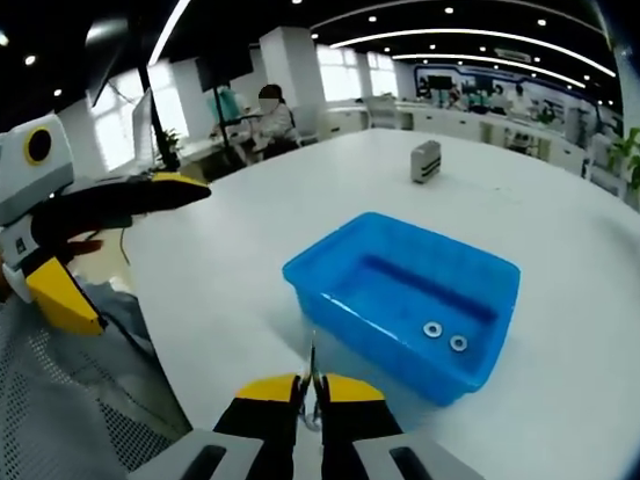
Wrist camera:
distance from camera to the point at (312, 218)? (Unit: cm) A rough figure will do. Close to 38 centimeters.
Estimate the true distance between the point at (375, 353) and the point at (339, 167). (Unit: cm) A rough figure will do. It comes to 50 centimeters.
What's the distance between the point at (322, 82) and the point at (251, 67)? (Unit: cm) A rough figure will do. It comes to 279 centimeters.
